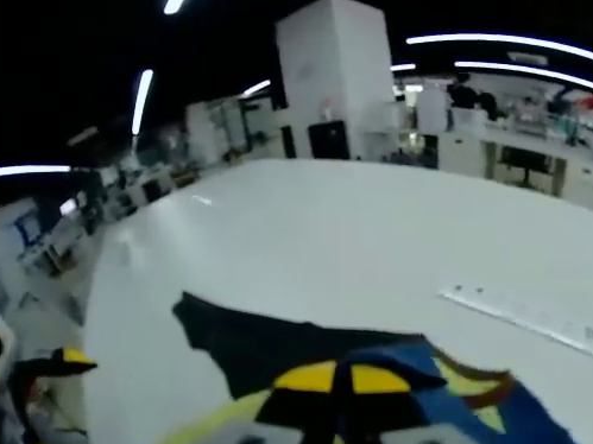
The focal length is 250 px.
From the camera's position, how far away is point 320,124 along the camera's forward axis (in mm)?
2496

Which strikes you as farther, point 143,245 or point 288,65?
point 288,65

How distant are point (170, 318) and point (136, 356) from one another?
0.10 m

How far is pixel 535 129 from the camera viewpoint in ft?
6.12

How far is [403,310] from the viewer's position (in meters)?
0.30

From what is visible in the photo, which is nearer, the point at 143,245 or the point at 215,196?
the point at 143,245

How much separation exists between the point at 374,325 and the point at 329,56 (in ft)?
8.85

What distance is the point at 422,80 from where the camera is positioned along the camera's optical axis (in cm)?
469.3

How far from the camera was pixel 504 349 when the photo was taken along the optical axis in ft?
0.62

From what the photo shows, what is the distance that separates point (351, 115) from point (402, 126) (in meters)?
0.54

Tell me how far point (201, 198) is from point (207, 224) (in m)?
0.38

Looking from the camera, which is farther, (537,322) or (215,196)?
(215,196)

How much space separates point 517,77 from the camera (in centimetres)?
326.9

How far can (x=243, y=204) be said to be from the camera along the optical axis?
0.86 meters

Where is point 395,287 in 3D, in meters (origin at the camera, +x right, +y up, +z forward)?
(0.147, -0.099, 0.347)

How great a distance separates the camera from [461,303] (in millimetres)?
280

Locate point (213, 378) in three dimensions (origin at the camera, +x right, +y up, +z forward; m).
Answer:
(-0.115, -0.194, 0.264)

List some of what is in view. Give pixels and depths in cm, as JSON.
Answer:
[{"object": "ruler", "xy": [528, 318], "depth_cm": 20.9}]
